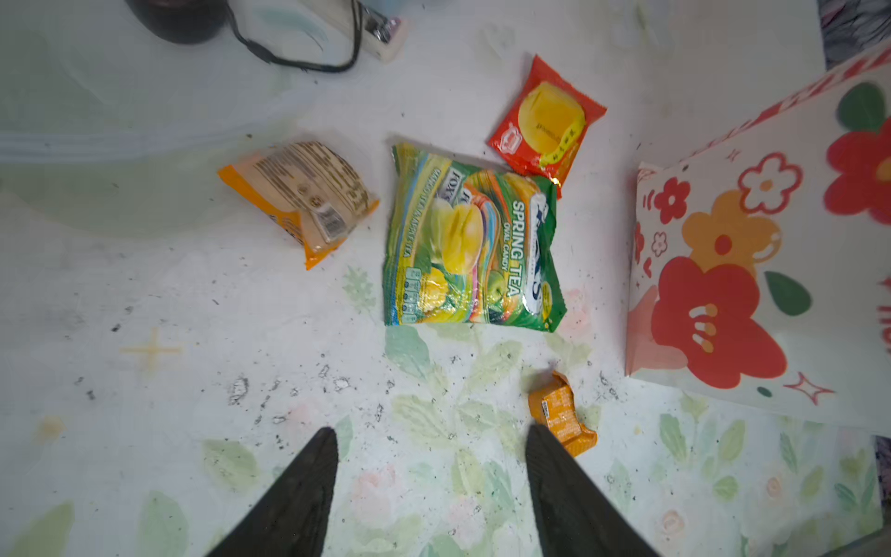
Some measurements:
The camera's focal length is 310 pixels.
Input: Suppose someone nudged the orange packet @ <552, 401> farther from the gripper. In the camera's view, would it shift left or right?
Output: right
Input: If you read the image row by row starting at the bottom edge, which of the orange packet @ <552, 401> or the snack packet @ <539, 134> comes up first?
Output: the orange packet
